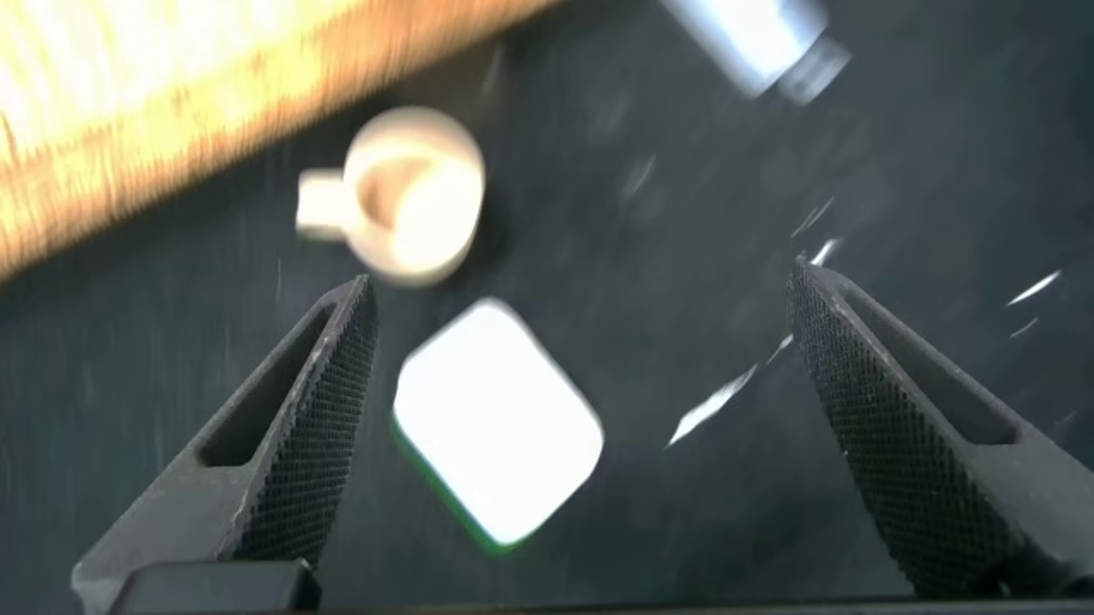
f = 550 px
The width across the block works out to 0.09 m.
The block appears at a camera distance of 0.24 m.
